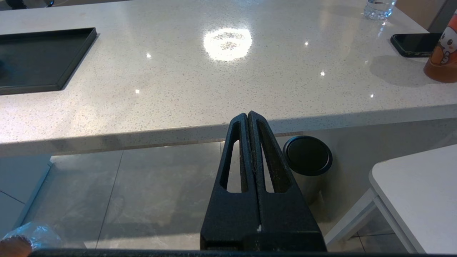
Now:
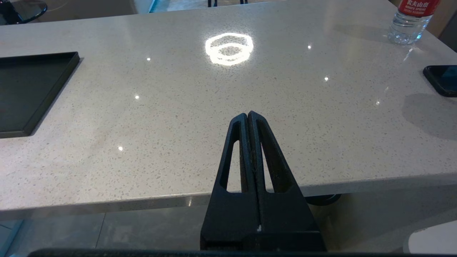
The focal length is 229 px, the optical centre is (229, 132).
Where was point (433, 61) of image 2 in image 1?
[400, 31]
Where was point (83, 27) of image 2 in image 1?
[96, 10]
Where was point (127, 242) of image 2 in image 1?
[132, 216]
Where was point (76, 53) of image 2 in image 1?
[94, 28]
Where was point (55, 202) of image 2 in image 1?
[88, 133]
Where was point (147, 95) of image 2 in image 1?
[158, 59]
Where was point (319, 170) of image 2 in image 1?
[299, 108]
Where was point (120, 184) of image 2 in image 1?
[139, 120]
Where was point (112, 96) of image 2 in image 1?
[127, 61]
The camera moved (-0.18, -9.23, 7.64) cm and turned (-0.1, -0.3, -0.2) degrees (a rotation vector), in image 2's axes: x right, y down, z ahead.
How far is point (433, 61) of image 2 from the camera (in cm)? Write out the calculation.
Same point in image 1: (400, 31)
Lens distortion: small
With the camera's turn undone = (400, 31) rotated by (0.1, 0.3, 0.2) degrees = (402, 31)
Parallax in x = 402 - 433 = -31 px
Pixels from centre = 402 - 229 = 173 px
Depth = (focal length * move right - pixels from centre * move ahead) / parallax = (229 * (-0.18) - 173 * 7.64) / (-31) = (-41.22 - 1321.72) / (-31) = -1362.94 / (-31) = 44.0 cm
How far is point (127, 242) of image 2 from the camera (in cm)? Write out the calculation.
Same point in image 1: (132, 216)
Lens distortion: small
With the camera's turn undone = (132, 216) rotated by (0.1, 0.3, 0.2) degrees = (133, 215)
Parallax in y = 215 - 242 = -27 px
Pixels from centre = 215 - 132 = 83 px
Depth = (focal length * move down - pixels from centre * move ahead) / parallax = (229 * (-9.23) - 83 * 7.64) / (-27) = (-2113.67 - 634.12) / (-27) = -2747.79 / (-27) = 101.8 cm
